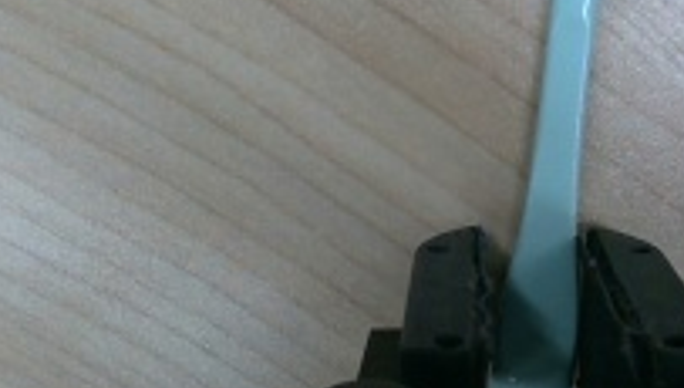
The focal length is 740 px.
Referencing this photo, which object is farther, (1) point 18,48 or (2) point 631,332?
(1) point 18,48

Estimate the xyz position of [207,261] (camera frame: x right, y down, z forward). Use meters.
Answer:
(-0.020, 0.010, 0.115)

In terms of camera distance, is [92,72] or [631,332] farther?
[92,72]

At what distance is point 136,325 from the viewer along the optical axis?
0.120 m

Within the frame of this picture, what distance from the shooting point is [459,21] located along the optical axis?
0.330ft

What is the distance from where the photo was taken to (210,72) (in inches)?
4.27

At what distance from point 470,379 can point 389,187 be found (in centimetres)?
4.2

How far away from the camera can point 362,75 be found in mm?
105

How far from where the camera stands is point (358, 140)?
0.107 metres

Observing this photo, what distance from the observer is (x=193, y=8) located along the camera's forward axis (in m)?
0.107

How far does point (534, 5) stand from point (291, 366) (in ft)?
0.214

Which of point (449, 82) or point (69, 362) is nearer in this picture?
point (449, 82)

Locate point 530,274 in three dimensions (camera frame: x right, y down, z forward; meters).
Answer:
(0.023, 0.010, 0.087)

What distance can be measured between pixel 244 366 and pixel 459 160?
4.7 cm

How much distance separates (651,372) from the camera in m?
0.066

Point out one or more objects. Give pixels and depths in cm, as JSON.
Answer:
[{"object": "pale green toothbrush", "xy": [564, 55], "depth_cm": 9.7}]

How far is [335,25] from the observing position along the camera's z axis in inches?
4.09
